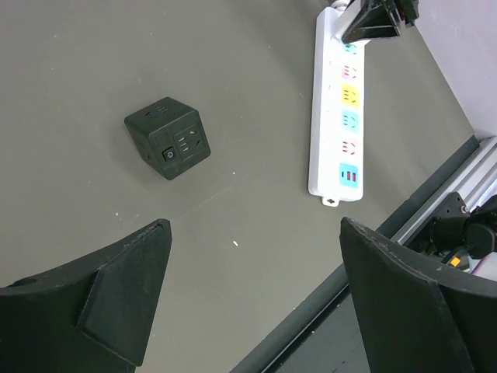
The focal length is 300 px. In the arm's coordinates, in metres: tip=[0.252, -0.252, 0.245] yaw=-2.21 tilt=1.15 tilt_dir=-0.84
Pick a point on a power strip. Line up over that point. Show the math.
Power strip: pixel (337, 131)
Going straight down, the gripper lands at: (179, 245)
Offset right in the picture ≈ 0.210 m
Offset up in the picture ≈ 0.162 m
Picture right, in the arm's axes = (cos(yaw), sin(yaw)) = (cos(-2.21), sin(-2.21)) = (-0.597, -0.803)
Picture up, in the arm's axes = (-sin(yaw), cos(yaw)) = (0.803, -0.597)
Move = offset right × picture right + offset up × picture up = 0.210 × (-0.597, -0.803) + 0.162 × (0.803, -0.597) = (0.005, -0.265) m
New position = tip + move = (0.252, -0.252) + (0.005, -0.265) = (0.257, -0.517) m
Distance to move = √(0.005² + (-0.265)²) = 0.265 m
Lined up to begin with (within 0.02 m)? 0.265 ≥ 0.02, so no
